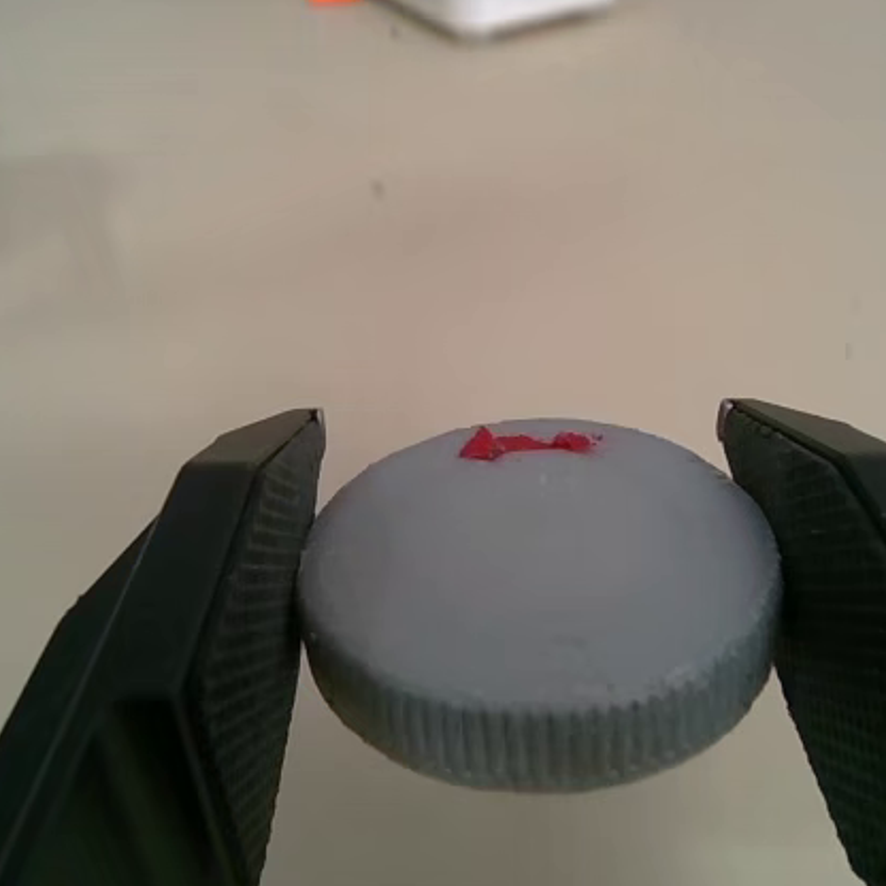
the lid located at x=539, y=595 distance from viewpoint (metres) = 0.07
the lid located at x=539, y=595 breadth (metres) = 0.04
